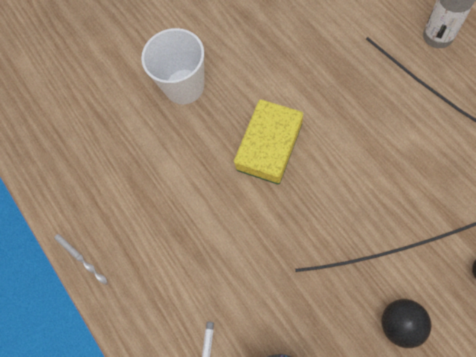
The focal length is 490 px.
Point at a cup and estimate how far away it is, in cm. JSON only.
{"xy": [175, 64], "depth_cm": 73.7}
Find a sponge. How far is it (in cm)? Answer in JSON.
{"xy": [268, 141], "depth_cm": 66.4}
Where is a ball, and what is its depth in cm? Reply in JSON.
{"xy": [406, 323], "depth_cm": 55.3}
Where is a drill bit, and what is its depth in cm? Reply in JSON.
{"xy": [79, 258], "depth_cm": 66.3}
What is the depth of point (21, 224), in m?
1.58
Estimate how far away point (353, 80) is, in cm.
72.4
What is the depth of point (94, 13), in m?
0.81
